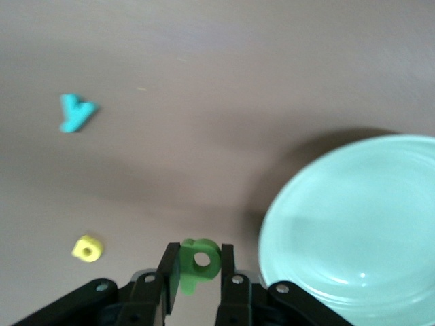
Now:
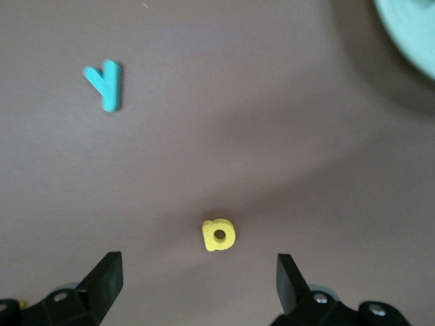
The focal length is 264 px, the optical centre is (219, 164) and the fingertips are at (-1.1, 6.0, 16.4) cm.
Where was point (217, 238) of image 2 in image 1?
[84, 251]
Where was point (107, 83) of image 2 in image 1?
[77, 113]
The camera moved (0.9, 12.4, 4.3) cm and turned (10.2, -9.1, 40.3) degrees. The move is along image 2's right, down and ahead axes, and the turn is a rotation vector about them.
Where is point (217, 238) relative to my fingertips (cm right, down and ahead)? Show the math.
In image 1: (84, 251)
Lens distortion: small
With the camera's turn undone = (84, 251) rotated by (-10.2, 9.1, -40.3) degrees = (226, 357)
Parallax in y = 357 − 238 = 119 px
Pixels from centre = 357 − 164 = 193 px
Depth = (focal length × move down − pixels from centre × move ahead) ÷ parallax = (264 × 12.4 − 193 × 4.3) ÷ 119 = (3273.6 − 829.9) ÷ 119 = 2443.7 ÷ 119 = 20.5 cm
Right of the camera = (x − centre x) × depth ÷ focal length = (217 − 219) × 20.5 ÷ 264 = -0.2 cm
Down from the camera = (y − centre y) × depth ÷ focal length = (238 − 164) × 20.5 ÷ 264 = 5.7 cm
Offset = (right, down, depth) − fingertips = (-0.2, 5.7, 20.5) − (-1.1, 6.0, 16.4) = (0.9, -0.3, 4.1) cm
Between the fingers? no
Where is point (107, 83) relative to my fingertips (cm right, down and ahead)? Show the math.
In image 1: (77, 113)
Lens distortion: small
With the camera's turn undone = (77, 113) rotated by (-10.2, 9.1, -40.3) degrees = (139, 243)
Parallax in y = 243 − 83 = 160 px
Pixels from centre = 243 − 164 = 79 px
Depth = (focal length × move down − pixels from centre × move ahead) ÷ parallax = (264 × 12.4 − 79 × 4.3) ÷ 160 = (3273.6 − 339.7) ÷ 160 = 2933.9 ÷ 160 = 18.3 cm
Right of the camera = (x − centre x) × depth ÷ focal length = (107 − 219) × 18.3 ÷ 264 = -7.8 cm
Down from the camera = (y − centre y) × depth ÷ focal length = (83 − 164) × 18.3 ÷ 264 = -5.6 cm
Offset = (right, down, depth) − fingertips = (-7.8, -5.6, 18.3) − (-1.1, 6.0, 16.4) = (-6.7, -11.6, 1.9) cm
Between the fingers? no
